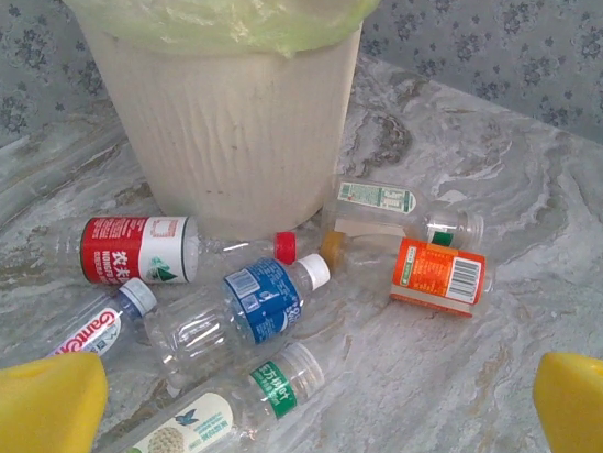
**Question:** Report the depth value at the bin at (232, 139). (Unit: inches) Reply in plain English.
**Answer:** Its depth is about 13.6 inches.

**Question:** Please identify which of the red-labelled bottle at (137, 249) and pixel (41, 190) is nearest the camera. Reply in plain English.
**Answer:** That's the red-labelled bottle at (137, 249).

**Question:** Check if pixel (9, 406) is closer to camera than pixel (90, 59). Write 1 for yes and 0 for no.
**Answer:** 1

